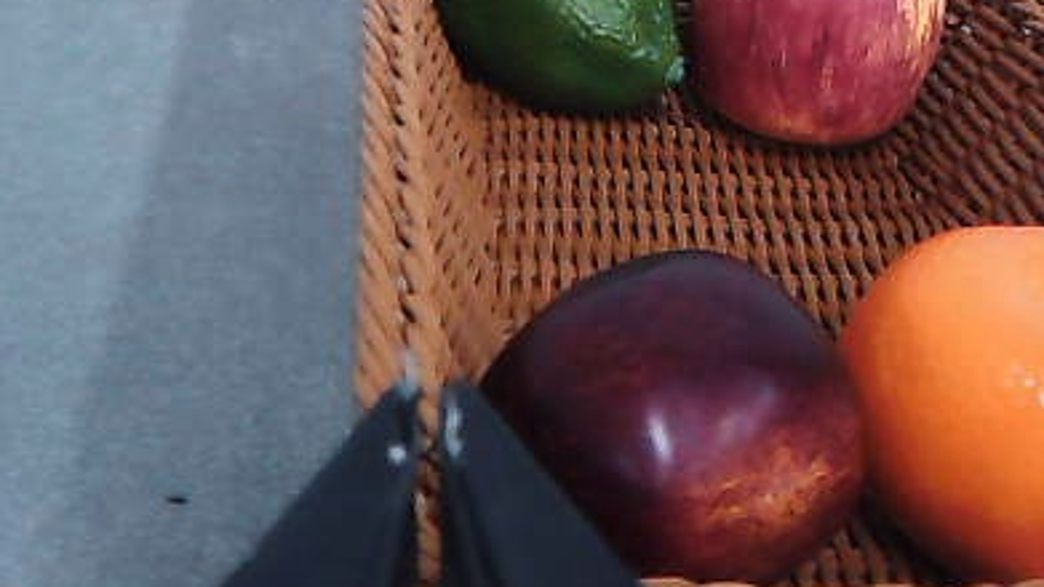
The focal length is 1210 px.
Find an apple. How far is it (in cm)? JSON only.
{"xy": [818, 9], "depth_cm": 33.0}
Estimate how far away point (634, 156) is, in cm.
36.0
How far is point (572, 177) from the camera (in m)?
0.35
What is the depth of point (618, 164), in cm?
35.5
